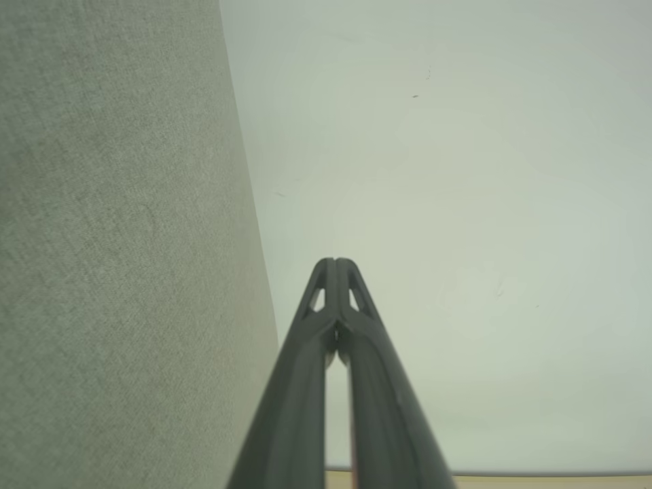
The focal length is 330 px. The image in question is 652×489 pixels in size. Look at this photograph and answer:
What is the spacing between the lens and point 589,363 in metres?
0.622

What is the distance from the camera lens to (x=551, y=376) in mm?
649

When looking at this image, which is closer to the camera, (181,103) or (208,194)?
(181,103)

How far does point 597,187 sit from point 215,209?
0.535 m

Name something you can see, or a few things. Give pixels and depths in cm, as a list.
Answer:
- wall (498, 203): 50.6 cm
- bench (57, 238): 14.4 cm

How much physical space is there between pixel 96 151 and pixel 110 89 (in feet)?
0.122

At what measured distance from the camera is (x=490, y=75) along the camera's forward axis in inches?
17.19

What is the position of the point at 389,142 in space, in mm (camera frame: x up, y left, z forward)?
(148, -91, 484)

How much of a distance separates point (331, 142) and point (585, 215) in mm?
406

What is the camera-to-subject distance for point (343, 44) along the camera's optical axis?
0.439 meters

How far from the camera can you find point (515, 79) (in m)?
0.436

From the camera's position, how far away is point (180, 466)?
0.246 meters

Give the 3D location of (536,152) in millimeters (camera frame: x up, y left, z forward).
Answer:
(131, -297, 469)

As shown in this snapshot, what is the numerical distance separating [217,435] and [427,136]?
1.490 ft

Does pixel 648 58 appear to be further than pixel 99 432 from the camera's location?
Yes

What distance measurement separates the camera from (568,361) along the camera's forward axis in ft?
2.064

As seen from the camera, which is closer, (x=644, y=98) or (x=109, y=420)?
(x=109, y=420)

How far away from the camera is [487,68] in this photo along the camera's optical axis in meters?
0.434
